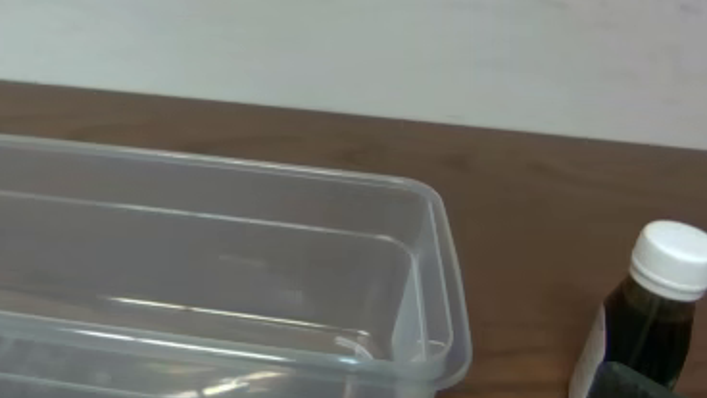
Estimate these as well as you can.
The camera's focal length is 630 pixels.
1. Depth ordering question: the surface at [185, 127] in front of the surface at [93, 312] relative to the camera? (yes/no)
no
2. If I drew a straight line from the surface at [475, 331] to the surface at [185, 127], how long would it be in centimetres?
around 32.2 centimetres
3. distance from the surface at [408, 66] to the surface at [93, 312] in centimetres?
around 37.6 centimetres
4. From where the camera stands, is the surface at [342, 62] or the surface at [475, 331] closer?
the surface at [475, 331]
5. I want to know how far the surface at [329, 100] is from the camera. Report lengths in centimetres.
around 61.4 centimetres
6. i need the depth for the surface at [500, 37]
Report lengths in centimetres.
around 58.6 centimetres
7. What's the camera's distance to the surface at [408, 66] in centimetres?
around 59.8 centimetres
